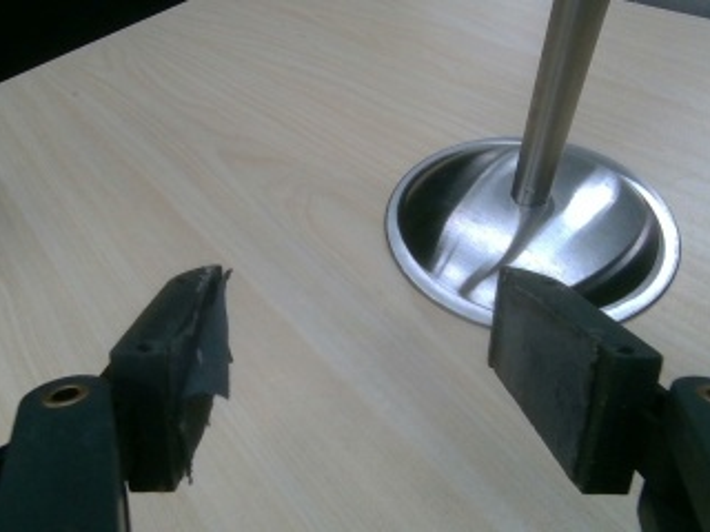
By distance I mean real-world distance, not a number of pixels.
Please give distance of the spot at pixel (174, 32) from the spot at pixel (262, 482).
44.0 centimetres

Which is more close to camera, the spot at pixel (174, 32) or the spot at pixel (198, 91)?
The spot at pixel (198, 91)

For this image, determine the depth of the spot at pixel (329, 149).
32.1 centimetres

